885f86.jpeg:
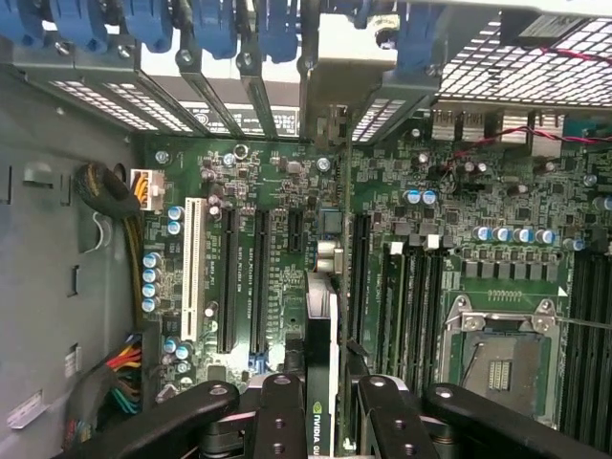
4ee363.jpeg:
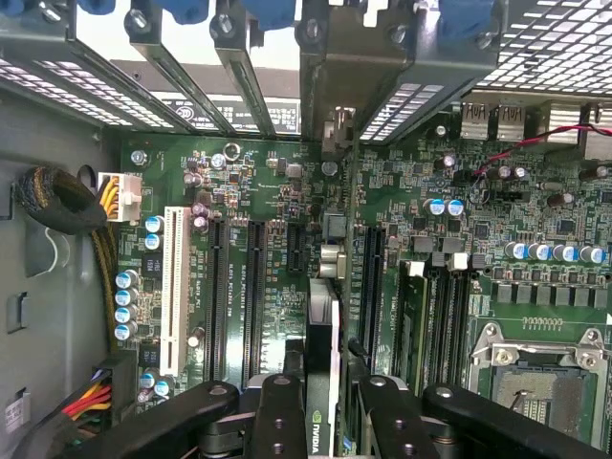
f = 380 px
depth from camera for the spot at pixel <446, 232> 20.0 centimeters.
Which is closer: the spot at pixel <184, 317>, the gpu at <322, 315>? The gpu at <322, 315>.
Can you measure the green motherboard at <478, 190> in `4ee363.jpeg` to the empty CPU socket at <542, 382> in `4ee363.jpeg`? 11.1 centimeters.
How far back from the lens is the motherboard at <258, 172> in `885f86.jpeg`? 23.5 centimeters.
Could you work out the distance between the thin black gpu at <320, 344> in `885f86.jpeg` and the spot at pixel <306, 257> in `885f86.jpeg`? 11.3 centimeters.
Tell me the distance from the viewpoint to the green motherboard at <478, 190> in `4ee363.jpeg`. 19.8 centimeters.
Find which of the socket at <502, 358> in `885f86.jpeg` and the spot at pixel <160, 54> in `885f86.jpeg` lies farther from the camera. The socket at <502, 358> in `885f86.jpeg`.
